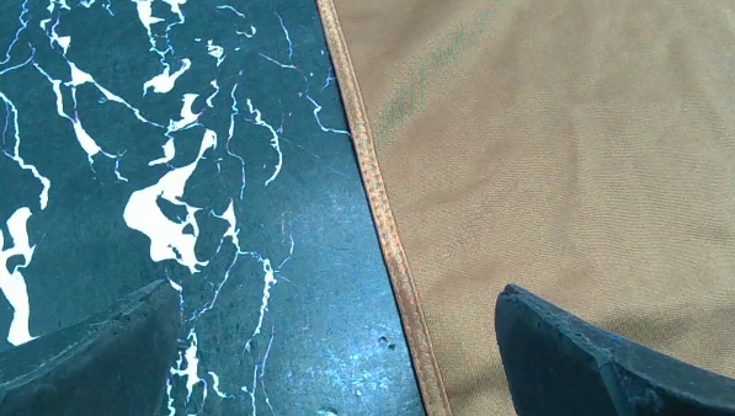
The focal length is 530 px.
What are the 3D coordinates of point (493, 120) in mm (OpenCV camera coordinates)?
(52, -37, 228)

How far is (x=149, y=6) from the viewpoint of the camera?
0.767 ft

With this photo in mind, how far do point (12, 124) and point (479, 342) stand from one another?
19.5 centimetres

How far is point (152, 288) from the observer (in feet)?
0.44

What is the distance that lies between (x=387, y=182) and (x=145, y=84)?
4.22 inches

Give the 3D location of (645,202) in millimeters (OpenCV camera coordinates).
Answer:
(112, -2, 219)

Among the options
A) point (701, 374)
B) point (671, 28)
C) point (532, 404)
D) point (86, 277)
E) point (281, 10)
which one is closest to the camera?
point (701, 374)

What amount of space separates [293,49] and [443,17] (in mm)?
72

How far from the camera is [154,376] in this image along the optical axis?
0.416 feet

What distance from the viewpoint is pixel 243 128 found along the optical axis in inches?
8.38

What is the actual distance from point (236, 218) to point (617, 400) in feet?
0.47

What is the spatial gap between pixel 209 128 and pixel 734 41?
0.818ft

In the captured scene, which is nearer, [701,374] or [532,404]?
[701,374]

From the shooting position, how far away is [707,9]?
0.27 metres

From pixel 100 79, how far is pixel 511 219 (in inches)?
6.90

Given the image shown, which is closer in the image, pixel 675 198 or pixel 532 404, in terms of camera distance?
pixel 532 404

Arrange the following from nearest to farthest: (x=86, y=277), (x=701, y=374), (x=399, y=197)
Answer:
(x=701, y=374)
(x=86, y=277)
(x=399, y=197)

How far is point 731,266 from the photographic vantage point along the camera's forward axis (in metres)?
0.21

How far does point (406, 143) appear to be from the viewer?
8.59 inches

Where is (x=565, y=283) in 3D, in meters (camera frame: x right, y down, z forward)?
(0.074, 0.028, 0.200)

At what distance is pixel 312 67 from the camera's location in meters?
0.23

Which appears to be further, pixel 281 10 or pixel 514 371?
pixel 281 10

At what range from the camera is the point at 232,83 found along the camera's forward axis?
22.2 centimetres
